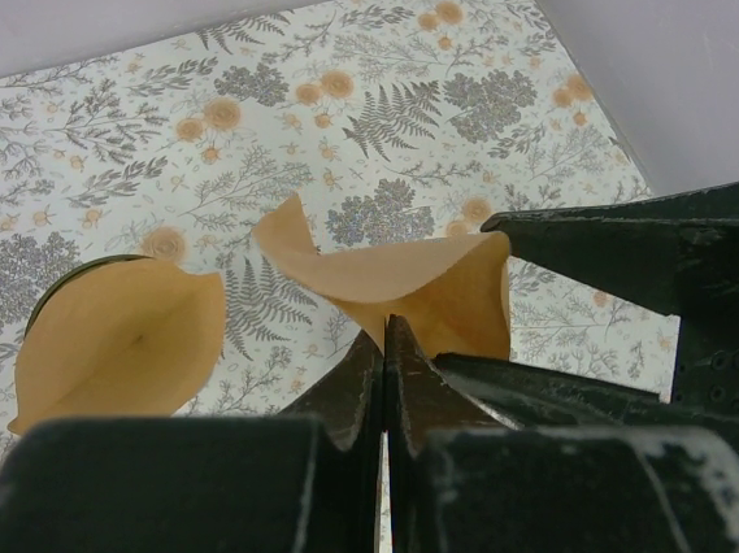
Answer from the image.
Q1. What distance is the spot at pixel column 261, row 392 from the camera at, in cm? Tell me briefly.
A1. Roughly 52.6 cm from the viewpoint.

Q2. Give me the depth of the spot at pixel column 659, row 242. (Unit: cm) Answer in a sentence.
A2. The depth is 13.7 cm.

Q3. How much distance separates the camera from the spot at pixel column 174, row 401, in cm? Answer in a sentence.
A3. I'd say 29.2 cm.

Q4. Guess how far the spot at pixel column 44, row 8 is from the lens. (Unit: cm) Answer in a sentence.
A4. It's 50.2 cm away.

